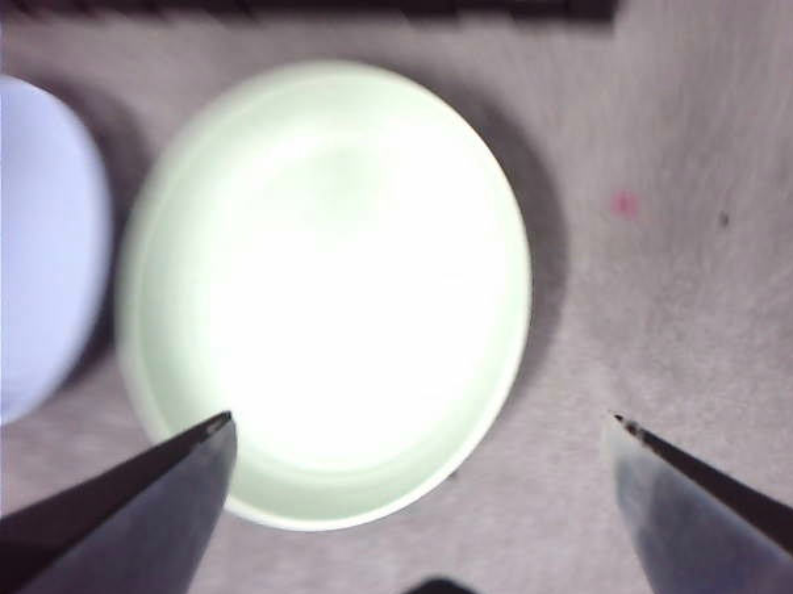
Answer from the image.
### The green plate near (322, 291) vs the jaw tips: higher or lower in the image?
The green plate near (322, 291) is higher in the image.

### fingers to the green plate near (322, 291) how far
It measures 16.3 cm.

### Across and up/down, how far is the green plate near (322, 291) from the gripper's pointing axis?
Move 5.2 cm to the left and 2.0 cm down.

